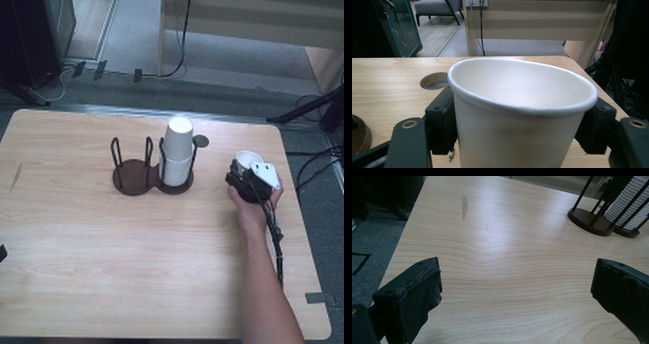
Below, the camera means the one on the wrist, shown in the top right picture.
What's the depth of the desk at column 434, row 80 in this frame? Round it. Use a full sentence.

The distance from the camera to the desk at column 434, row 80 is 25 centimetres.

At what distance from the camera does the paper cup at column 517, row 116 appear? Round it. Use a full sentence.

The photo places the paper cup at column 517, row 116 at a depth of 5 centimetres.

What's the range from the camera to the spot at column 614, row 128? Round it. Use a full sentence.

From the lens, the spot at column 614, row 128 is about 7 centimetres away.

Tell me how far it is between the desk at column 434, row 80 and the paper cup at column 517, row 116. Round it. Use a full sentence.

Going straight from the desk at column 434, row 80 to the paper cup at column 517, row 116 covers 23 centimetres.

